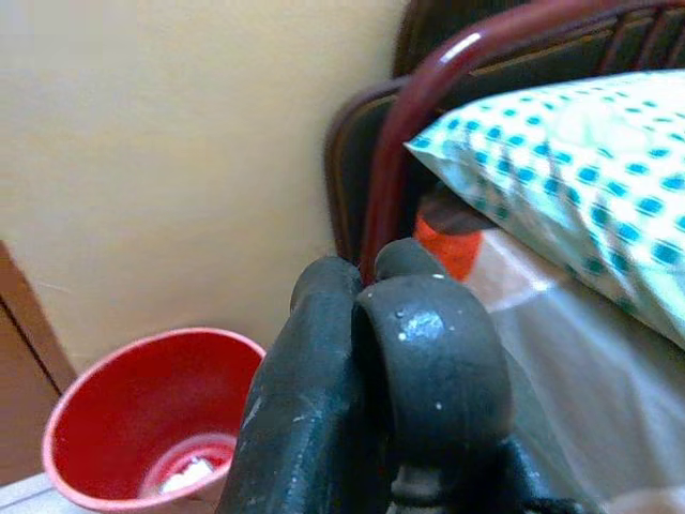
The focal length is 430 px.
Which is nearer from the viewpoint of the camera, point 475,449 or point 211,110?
point 475,449

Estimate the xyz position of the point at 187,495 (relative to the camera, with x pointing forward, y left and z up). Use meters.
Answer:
(0.494, 0.179, -0.281)

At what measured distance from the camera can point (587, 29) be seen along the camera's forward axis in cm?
53.9

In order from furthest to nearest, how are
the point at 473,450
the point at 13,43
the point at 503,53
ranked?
the point at 503,53
the point at 13,43
the point at 473,450

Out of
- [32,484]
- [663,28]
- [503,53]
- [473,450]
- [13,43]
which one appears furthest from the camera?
[32,484]

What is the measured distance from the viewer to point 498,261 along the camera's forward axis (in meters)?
0.437

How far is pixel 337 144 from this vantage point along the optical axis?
555 millimetres

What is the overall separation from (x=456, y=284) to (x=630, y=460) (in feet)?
1.242

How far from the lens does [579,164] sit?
1.213 ft

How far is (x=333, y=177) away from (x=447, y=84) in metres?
0.187

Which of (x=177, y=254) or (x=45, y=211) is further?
(x=177, y=254)

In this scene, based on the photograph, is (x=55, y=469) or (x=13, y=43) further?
(x=55, y=469)

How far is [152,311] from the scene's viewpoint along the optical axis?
0.637 m

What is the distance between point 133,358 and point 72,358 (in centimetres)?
8.7

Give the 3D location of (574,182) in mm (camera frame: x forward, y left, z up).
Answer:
(365, -195, 58)

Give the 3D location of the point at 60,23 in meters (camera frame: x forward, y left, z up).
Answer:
(0.411, 0.270, 0.217)

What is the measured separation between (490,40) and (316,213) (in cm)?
32.1

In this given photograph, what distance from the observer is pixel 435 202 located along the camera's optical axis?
0.513 m

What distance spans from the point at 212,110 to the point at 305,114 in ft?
0.381

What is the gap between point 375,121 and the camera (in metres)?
0.551

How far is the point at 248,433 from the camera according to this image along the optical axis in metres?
0.063

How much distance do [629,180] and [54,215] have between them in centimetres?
59.3

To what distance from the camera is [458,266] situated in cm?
47.9
